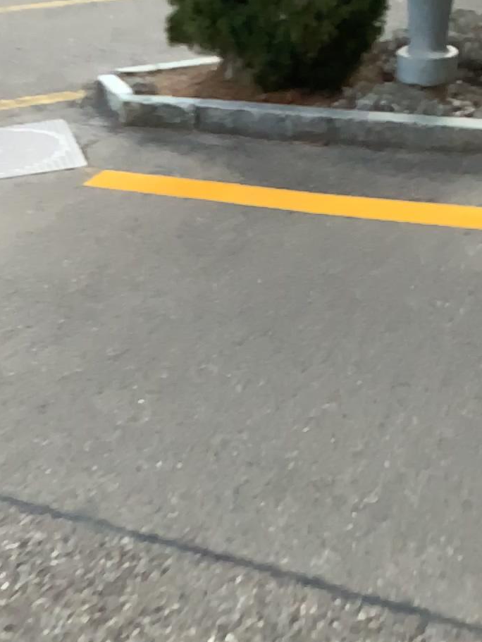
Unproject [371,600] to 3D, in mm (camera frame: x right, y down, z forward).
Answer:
(226, 488, 2051)

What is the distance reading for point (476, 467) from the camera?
2.36 metres

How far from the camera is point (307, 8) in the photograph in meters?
4.24

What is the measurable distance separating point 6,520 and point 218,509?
0.43m

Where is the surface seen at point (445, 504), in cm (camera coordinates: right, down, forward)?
(40, 35, 227)

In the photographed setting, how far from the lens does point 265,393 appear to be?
2.67 meters

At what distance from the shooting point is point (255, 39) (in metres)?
4.29

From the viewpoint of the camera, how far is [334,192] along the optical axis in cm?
368

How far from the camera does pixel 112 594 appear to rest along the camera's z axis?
2.10 m

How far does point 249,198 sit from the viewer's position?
3.69 m

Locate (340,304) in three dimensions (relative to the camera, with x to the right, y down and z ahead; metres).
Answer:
(0.26, -0.05, 3.03)

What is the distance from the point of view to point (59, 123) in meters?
4.58

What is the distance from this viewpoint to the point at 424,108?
13.9ft

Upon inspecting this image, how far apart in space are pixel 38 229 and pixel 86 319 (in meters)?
0.67
